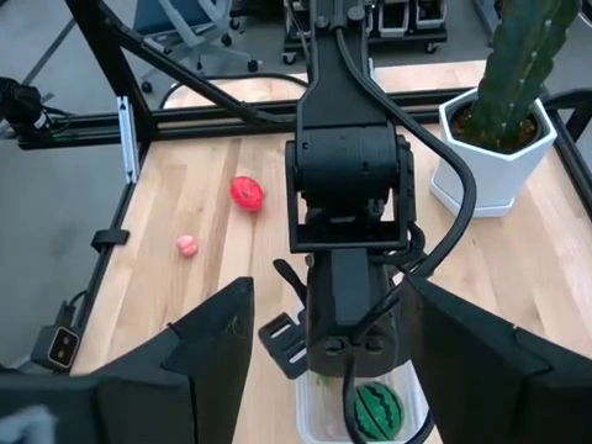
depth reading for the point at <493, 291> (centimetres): 52
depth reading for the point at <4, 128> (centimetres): 224
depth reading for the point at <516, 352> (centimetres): 6
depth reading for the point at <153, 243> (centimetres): 63
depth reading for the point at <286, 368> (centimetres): 34
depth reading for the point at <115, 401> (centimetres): 4
